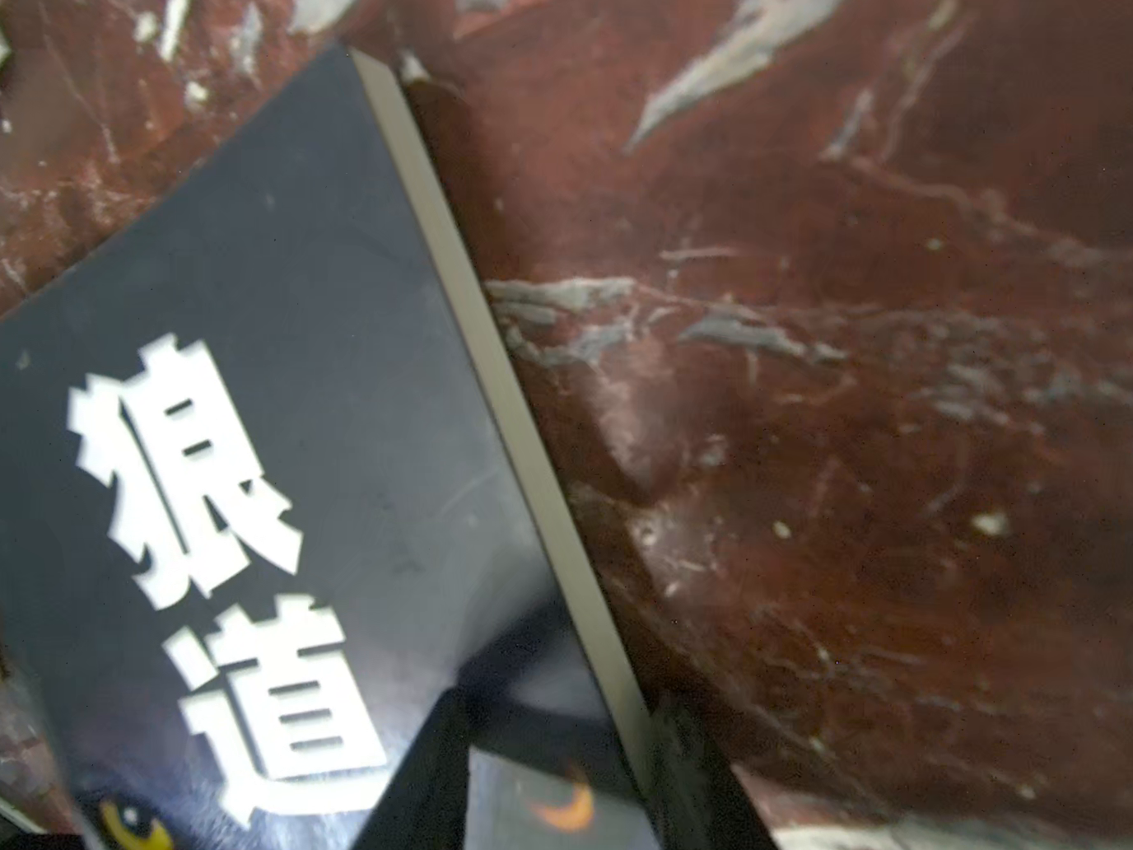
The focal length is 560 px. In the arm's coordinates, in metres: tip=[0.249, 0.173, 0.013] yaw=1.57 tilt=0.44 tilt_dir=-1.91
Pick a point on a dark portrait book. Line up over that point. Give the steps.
Dark portrait book: at (294, 597)
Spot straight below the gripper: (560, 715)
Offset right in the picture ~ -0.047 m
Offset up in the picture ~ 0.015 m
Picture right, in the arm's axes = (cos(yaw), sin(yaw)) = (cos(1.57), sin(1.57)) = (0.001, 1.000)
Picture up, in the arm's axes = (-sin(yaw), cos(yaw)) = (-1.000, 0.001)
Move = offset right * picture right + offset up * picture up = -0.047 * (0.001, 1.000) + 0.015 * (-1.000, 0.001) = (-0.015, -0.047) m
New position = tip + move = (0.249, 0.173) + (-0.015, -0.047) = (0.234, 0.126) m
Distance to move = sqrt((-0.015)**2 + (-0.047)**2) = 0.049 m
Lined up before the move (within 0.02 m)? 0.049 >= 0.02, so no
